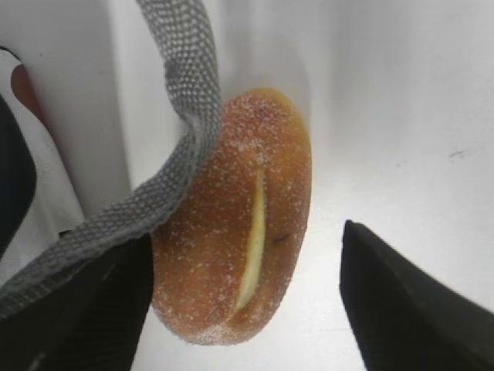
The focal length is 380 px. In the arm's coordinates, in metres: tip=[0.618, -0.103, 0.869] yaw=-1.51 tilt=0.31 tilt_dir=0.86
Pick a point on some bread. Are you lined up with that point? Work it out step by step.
Bread: pixel (240, 233)
Where the gripper would land: (250, 240)
Gap right in the image ≈ -0.004 m
Gap up in the image ≈ 0.002 m
Image right, in the arm's axes = (cos(yaw), sin(yaw)) = (cos(-1.51), sin(-1.51)) = (0.061, -0.998)
Image up, in the arm's axes = (-sin(yaw), cos(yaw)) = (0.998, 0.061)
Move = gap right × image right + gap up × image up = -0.004 × (0.061, -0.998) + 0.002 × (0.998, 0.061) = (0.002, 0.004) m
New position = tip + move = (0.618, -0.103) + (0.002, 0.004) = (0.620, -0.099) m
Length of the move = √(0.002² + 0.004²) = 0.004 m
Lined up (within 0.02 m)? 0.004 < 0.02, so yes
